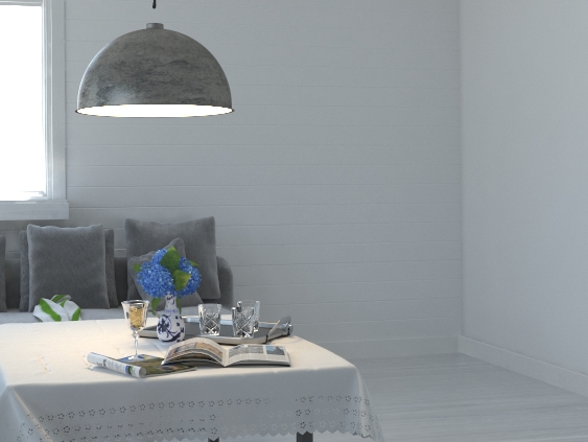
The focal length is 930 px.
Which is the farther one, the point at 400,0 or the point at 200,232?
the point at 400,0

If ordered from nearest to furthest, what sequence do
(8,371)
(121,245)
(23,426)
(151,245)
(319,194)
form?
(23,426) → (8,371) → (151,245) → (121,245) → (319,194)

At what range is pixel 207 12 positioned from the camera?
22.0ft

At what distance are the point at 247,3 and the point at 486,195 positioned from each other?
2.27 metres

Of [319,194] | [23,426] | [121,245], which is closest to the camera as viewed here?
[23,426]

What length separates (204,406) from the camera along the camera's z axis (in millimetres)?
2859

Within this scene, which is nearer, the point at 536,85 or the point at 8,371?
the point at 8,371

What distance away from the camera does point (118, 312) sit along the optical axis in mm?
5675

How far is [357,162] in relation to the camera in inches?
279

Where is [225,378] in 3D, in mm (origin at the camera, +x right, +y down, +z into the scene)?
(-215, 488, 2889)

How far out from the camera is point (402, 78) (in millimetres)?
7190

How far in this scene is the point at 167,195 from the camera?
665cm

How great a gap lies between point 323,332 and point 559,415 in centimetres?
208

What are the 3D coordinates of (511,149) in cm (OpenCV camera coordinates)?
(152, -50, 665)

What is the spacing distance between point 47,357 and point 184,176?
3576 millimetres

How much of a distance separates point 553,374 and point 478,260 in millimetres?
1179

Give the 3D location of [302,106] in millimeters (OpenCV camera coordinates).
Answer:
(61, -862, 6950)

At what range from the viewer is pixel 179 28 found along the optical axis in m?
6.64

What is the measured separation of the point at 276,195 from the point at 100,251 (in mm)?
1538

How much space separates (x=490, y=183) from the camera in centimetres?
693

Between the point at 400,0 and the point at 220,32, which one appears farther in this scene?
the point at 400,0

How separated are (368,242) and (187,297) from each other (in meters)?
1.83

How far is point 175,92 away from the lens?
3.18 metres
